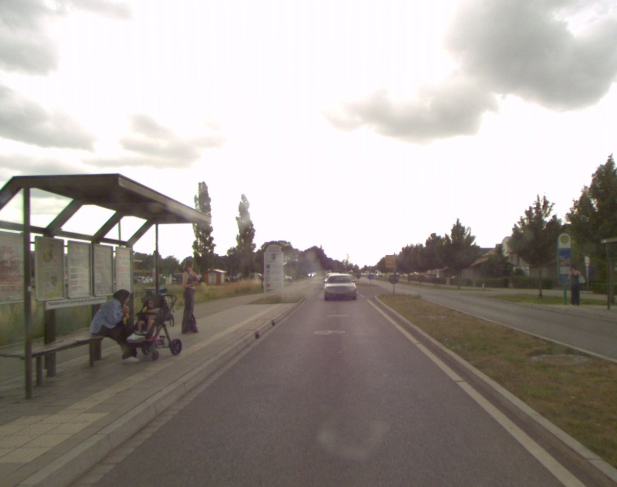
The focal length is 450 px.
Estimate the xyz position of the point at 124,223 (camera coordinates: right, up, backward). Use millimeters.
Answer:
(-3025, 308, -7697)

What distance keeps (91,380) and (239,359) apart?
2723mm

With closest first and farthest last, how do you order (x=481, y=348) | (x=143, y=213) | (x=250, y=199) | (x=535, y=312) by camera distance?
(x=143, y=213), (x=481, y=348), (x=535, y=312), (x=250, y=199)

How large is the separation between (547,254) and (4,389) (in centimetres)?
2715

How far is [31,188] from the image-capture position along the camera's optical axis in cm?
538

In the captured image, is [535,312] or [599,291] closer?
[535,312]

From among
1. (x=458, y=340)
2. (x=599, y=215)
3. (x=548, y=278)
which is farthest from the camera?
(x=548, y=278)

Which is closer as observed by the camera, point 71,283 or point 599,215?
point 71,283

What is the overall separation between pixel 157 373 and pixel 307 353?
3.06 meters

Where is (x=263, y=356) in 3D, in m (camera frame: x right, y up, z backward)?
(-0.87, -2.30, -8.95)

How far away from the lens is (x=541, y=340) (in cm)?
967

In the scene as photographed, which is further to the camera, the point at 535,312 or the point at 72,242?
the point at 535,312

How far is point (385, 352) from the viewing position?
28.7 feet

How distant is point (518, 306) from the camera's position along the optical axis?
1951 centimetres

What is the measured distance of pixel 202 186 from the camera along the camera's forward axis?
7779cm

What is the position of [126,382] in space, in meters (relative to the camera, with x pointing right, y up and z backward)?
(-2.60, -2.03, -6.50)

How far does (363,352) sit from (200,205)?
7208 cm

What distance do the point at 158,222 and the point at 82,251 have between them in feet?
4.33

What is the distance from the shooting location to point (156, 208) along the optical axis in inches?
249

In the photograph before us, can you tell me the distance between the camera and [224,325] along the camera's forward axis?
13485 mm

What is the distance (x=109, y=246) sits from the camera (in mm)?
8505

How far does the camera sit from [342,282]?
2735 cm

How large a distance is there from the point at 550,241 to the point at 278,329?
64.2 ft
